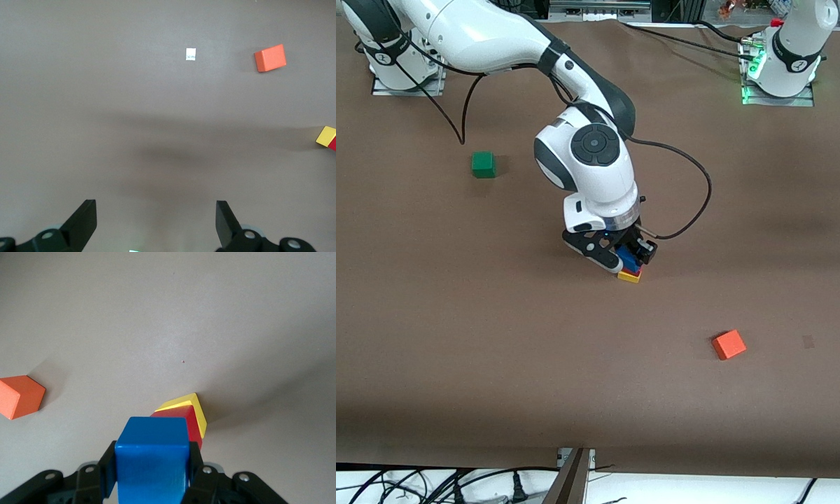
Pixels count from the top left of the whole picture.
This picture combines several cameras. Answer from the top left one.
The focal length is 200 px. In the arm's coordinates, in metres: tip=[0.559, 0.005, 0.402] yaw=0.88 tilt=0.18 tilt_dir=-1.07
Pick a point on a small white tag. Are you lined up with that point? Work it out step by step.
Small white tag: pixel (191, 53)
Spot straight below the gripper: (175, 113)
Gap right in the image ≈ 0.042 m
Gap up in the image ≈ 0.155 m
Image right, in the arm's axes = (cos(yaw), sin(yaw)) = (cos(0.88), sin(0.88)) = (0.637, 0.771)
Image up, in the arm's axes = (-sin(yaw), cos(yaw)) = (-0.771, 0.637)
Move = gap right · image right + gap up · image up = 0.042 · (0.637, 0.771) + 0.155 · (-0.771, 0.637) = (-0.093, 0.131) m
New position = tip + move = (0.559, 0.005) + (-0.093, 0.131) = (0.466, 0.136) m
Distance to move = √((-0.093)² + 0.131²) = 0.161 m
Lined up (within 0.02 m)? 0.161 ≥ 0.02, so no
